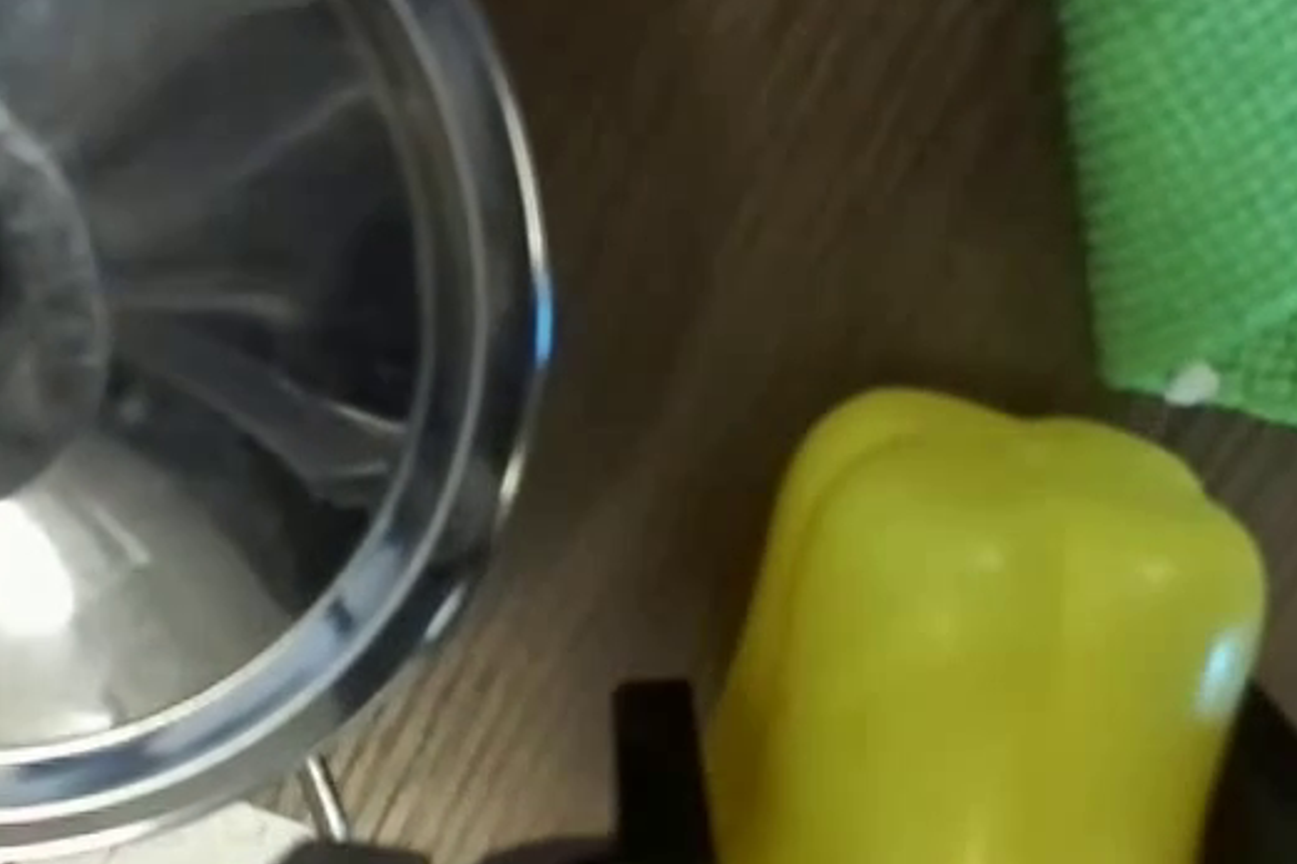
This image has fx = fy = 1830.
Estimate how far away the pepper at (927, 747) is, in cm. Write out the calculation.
Real span ≈ 4.2 cm
Opposite edges: (711, 708), (1210, 800)
Span in pixels = √((1210 − 711)² + (800 − 708)²) = 507 px
Distance = focal length × real span / span in pixels = 1830 × 4.2 / 507 = 15.2 cm
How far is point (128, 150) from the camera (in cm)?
12.5
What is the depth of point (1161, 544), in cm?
14.1
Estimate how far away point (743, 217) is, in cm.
15.6
